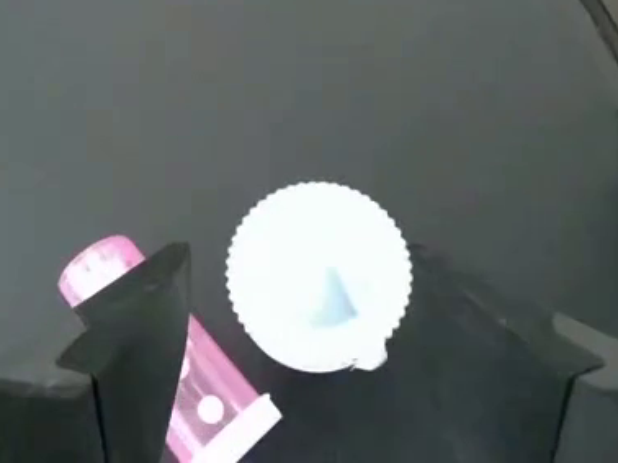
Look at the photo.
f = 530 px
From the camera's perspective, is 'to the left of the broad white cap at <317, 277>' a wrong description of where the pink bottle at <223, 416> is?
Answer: no
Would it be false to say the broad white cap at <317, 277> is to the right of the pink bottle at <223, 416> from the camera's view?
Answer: no
